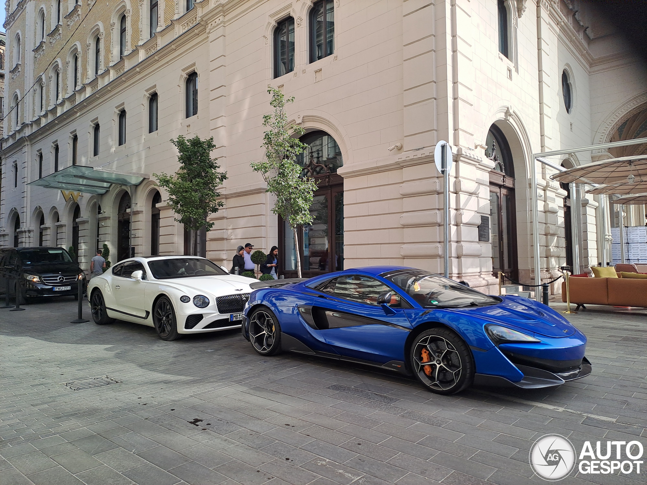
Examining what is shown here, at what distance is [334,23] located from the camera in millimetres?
12938

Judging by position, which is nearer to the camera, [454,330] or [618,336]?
[454,330]

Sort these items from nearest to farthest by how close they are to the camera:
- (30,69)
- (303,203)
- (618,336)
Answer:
(618,336) < (303,203) < (30,69)

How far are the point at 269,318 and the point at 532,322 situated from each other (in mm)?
3376

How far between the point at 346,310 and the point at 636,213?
39441 millimetres

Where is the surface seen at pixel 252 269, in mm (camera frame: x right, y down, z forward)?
(-2058, 789, 12703)

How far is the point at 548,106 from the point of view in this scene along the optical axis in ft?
53.4

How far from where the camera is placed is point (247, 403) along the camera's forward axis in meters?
4.23

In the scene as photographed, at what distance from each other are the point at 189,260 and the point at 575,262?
12.0m

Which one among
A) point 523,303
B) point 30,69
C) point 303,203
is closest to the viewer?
point 523,303

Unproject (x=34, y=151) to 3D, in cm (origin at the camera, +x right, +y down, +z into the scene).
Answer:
(-2227, -704, 3372)

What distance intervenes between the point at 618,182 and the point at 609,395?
1125cm

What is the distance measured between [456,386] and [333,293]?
1.86 meters

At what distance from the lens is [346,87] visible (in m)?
12.4

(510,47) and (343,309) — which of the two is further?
(510,47)

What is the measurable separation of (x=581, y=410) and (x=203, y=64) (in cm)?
1794

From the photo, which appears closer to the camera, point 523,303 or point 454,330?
point 454,330

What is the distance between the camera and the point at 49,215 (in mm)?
30500

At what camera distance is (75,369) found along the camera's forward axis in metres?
5.80

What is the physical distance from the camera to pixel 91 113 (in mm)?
25938

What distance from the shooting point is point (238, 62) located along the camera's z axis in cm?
1602

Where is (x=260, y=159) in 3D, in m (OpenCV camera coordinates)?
(-2.11, -2.79, 14.74)

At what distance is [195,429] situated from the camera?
3.59 meters
